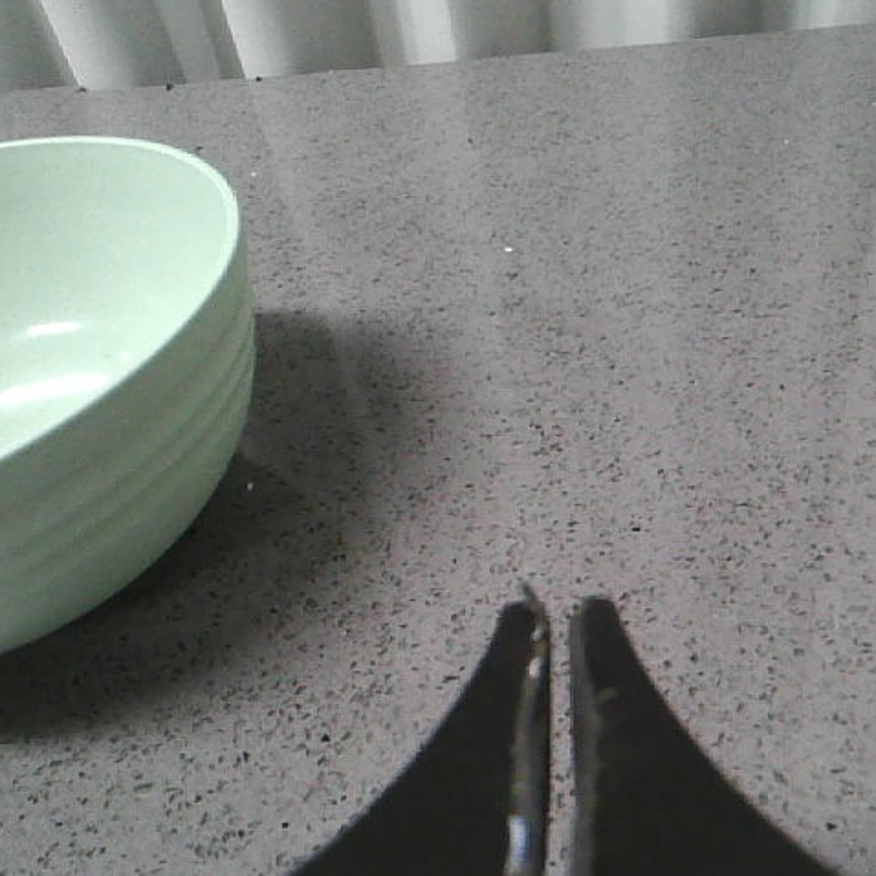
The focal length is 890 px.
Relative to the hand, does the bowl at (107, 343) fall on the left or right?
The bowl at (107, 343)? left.

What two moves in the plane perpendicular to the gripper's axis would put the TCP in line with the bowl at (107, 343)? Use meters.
The gripper should go 0.163 m left and 0.021 m down.

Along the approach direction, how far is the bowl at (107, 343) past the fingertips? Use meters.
About 0.232 m, forward only.

